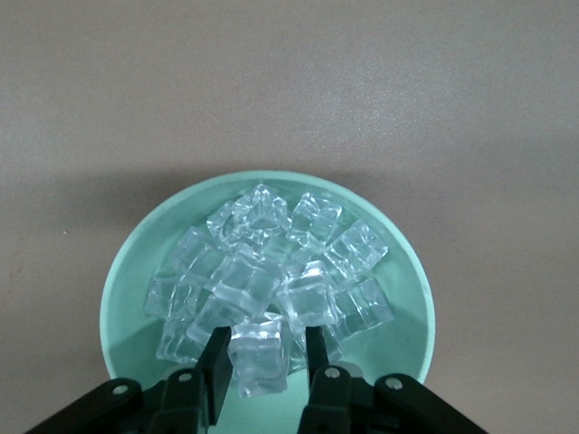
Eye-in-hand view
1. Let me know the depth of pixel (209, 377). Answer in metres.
0.122 m
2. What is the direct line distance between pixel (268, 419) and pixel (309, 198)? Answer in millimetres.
111 mm
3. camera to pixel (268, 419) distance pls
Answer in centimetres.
17.2 cm
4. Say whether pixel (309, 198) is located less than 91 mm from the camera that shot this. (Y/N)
N
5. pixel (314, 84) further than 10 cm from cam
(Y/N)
Y
